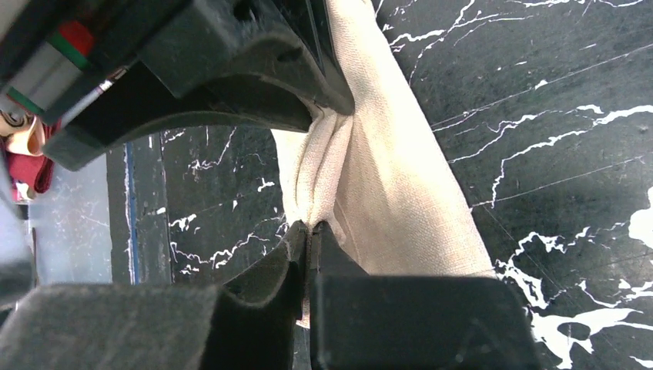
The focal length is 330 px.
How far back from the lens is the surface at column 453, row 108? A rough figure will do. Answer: About 16 cm.
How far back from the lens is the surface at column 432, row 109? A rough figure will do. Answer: About 16 cm.
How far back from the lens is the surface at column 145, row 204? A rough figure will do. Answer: About 33 cm.
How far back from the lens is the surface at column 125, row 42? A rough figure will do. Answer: About 7 cm.
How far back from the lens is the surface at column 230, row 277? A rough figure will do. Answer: About 25 cm.
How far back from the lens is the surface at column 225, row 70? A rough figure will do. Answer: About 9 cm.
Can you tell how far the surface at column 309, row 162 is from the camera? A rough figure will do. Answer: About 15 cm.
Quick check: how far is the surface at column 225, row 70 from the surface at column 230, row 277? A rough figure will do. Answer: About 19 cm.
